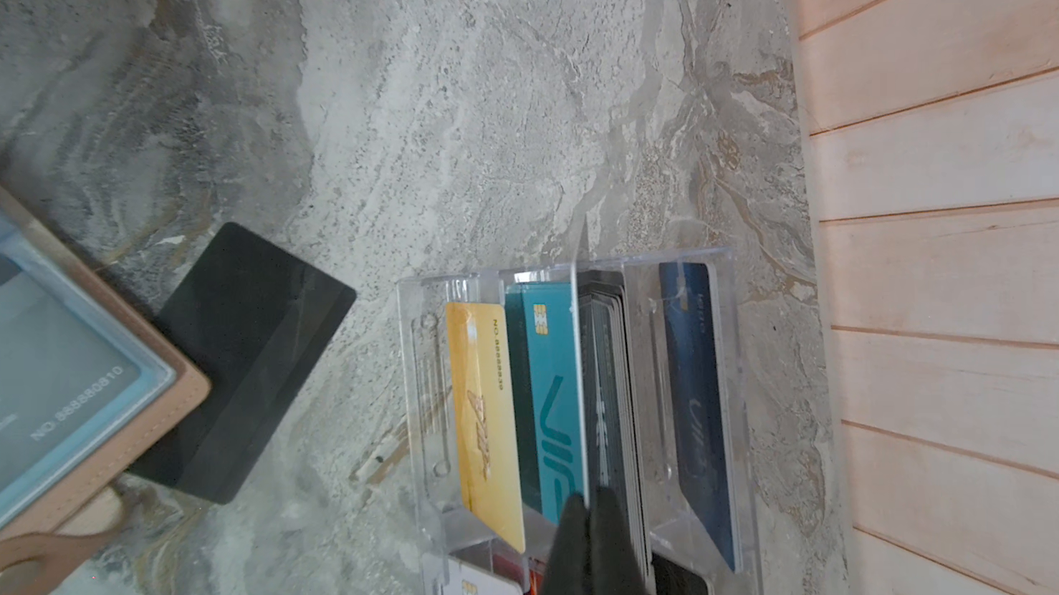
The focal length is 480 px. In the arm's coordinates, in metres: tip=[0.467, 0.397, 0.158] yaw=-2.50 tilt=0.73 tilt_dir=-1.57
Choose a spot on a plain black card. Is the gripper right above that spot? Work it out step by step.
Plain black card: pixel (254, 311)
Spot straight below the gripper: (434, 392)
Offset right in the image ≈ -0.068 m
Offset up in the image ≈ 0.036 m
Image right, in the arm's axes = (cos(yaw), sin(yaw)) = (cos(-2.50), sin(-2.50)) = (-0.801, -0.598)
Image up, in the arm's axes = (-sin(yaw), cos(yaw)) = (0.598, -0.801)
Move = offset right × image right + offset up × image up = -0.068 × (-0.801, -0.598) + 0.036 × (0.598, -0.801) = (0.076, 0.012) m
Target = tip + move = (0.467, 0.397) + (0.076, 0.012) = (0.543, 0.409) m
Length of the move = √(0.076² + 0.012²) = 0.077 m
Lined up (within 0.02 m)? 0.077 ≥ 0.02, so no
